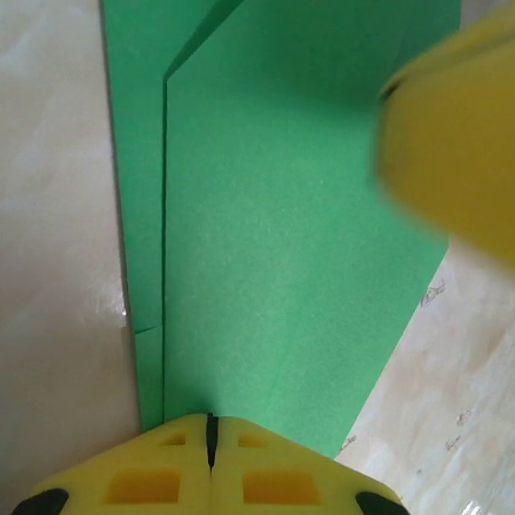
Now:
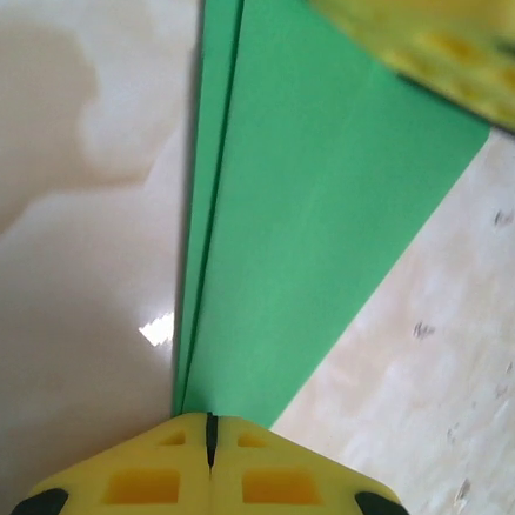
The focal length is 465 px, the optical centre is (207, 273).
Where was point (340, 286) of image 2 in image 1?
hidden
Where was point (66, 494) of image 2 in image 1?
on the gripper
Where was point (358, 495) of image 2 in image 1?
on the gripper
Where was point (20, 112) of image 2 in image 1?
out of view
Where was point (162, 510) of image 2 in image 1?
on the gripper
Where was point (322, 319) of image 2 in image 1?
hidden
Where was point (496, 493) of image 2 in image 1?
out of view
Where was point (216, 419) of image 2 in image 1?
on the gripper
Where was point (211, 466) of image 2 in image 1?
on the gripper
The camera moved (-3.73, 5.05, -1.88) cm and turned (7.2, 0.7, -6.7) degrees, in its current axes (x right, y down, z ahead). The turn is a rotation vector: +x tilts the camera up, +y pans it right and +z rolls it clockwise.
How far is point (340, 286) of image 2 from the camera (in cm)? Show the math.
In image 1: hidden, so can't triangulate
Depth by eye ≈ 11.1 cm
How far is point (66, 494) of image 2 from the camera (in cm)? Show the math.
In image 1: it moves with the camera, so can't triangulate
Depth by eye ≈ 6.3 cm
